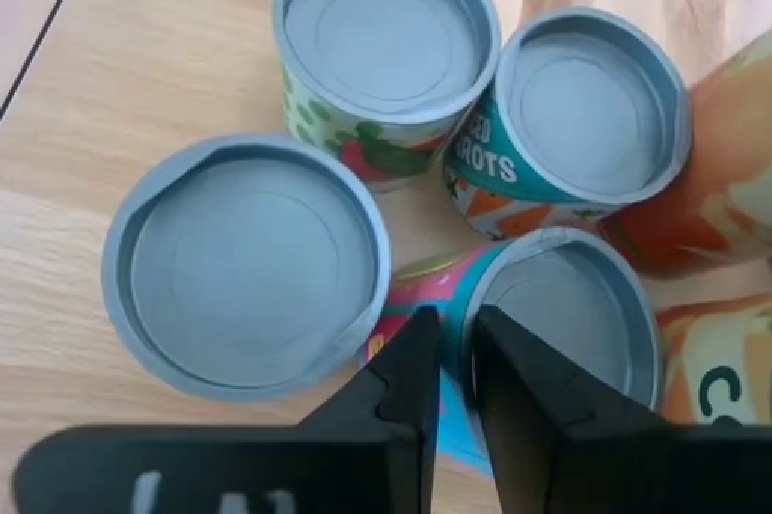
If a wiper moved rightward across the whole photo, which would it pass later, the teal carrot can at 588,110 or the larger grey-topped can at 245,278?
the teal carrot can
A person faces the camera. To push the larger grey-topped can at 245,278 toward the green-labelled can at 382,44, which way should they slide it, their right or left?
left
